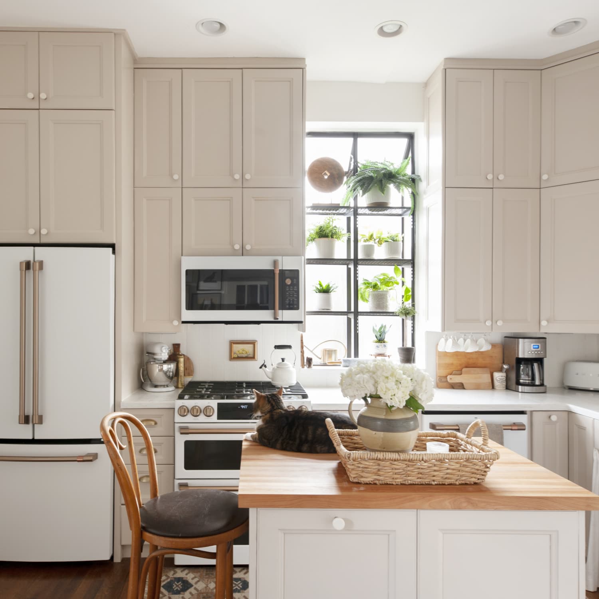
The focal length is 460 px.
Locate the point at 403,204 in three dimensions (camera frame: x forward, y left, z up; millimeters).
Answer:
(3480, -785, 718)

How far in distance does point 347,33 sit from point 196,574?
3099 mm

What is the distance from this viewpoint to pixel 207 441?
8.36 feet

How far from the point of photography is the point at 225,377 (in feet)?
10.4

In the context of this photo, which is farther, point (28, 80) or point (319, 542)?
point (28, 80)

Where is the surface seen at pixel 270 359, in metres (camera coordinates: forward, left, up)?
(3.19, 0.20, -0.42)

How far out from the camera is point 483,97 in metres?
2.89

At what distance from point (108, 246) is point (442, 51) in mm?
2308

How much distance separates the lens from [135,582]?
1654 mm

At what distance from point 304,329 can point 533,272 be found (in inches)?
58.4

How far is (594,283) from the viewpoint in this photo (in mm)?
2713

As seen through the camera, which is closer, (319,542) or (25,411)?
(319,542)

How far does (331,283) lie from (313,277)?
0.46 feet

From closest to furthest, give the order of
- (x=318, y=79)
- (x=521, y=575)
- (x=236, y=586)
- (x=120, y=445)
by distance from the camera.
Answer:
1. (x=521, y=575)
2. (x=120, y=445)
3. (x=236, y=586)
4. (x=318, y=79)

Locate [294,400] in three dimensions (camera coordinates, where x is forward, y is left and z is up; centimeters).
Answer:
(259, 3, -57)

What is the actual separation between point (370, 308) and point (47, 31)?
2615 millimetres

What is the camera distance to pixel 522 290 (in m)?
2.89

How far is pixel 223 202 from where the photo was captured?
288cm

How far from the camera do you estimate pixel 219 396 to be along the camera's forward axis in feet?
8.62

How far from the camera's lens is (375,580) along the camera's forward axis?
124 cm

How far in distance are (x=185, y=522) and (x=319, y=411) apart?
60 centimetres

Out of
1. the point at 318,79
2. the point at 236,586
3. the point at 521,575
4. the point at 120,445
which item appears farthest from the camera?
the point at 318,79

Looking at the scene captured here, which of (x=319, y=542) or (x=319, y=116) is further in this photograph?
(x=319, y=116)
